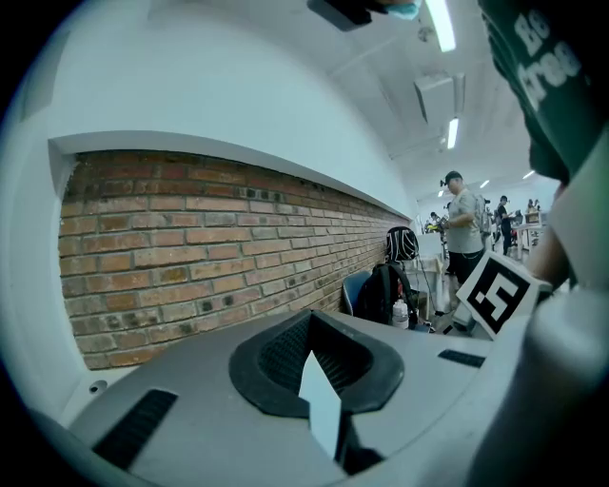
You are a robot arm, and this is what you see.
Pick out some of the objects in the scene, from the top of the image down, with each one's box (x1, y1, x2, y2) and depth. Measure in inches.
1. black backpack: [386, 226, 419, 263], 54.6 in
2. white table: [403, 255, 446, 321], 50.2 in
3. black backpack: [354, 263, 417, 324], 28.7 in
4. blue chair: [342, 271, 371, 316], 36.3 in
5. white plastic bottle: [392, 299, 408, 329], 23.1 in

